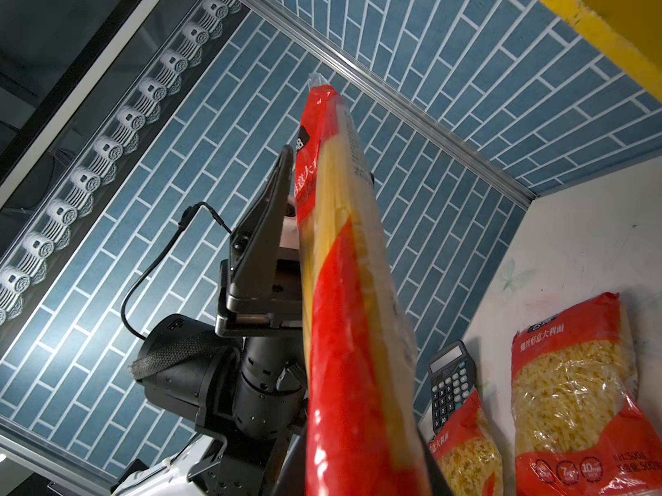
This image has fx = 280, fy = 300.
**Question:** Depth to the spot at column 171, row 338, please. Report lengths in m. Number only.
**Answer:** 0.211

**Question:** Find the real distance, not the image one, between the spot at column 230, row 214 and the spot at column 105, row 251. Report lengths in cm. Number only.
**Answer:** 26.5

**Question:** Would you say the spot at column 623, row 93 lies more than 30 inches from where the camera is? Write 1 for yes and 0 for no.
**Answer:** 0

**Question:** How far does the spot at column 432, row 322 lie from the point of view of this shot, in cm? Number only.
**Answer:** 67.3

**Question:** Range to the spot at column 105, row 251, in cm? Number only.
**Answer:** 64.7

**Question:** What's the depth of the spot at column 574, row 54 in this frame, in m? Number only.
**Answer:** 0.399

